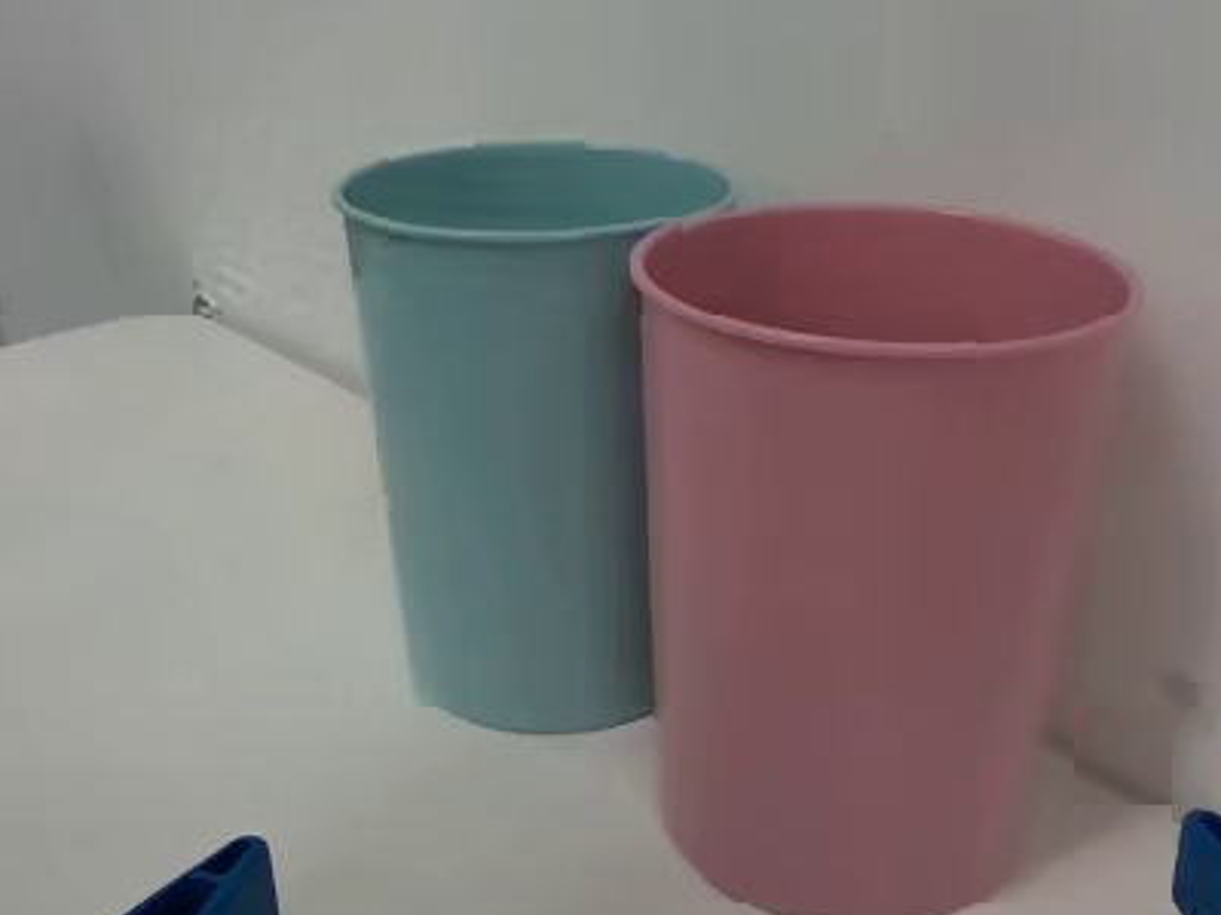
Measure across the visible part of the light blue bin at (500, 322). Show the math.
True size ≈ 26.3 cm
Opposite edges: (532, 145), (532, 729)
Size in pixels = 729 - 145 = 584 px
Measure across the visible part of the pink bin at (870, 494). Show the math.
True size ≈ 13.8 cm
Opposite edges: (653, 566), (1072, 566)
Size in pixels = 1072 - 653 = 419 px
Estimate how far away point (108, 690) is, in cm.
53.7
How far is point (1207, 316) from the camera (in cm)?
41.7
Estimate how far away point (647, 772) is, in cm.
49.5
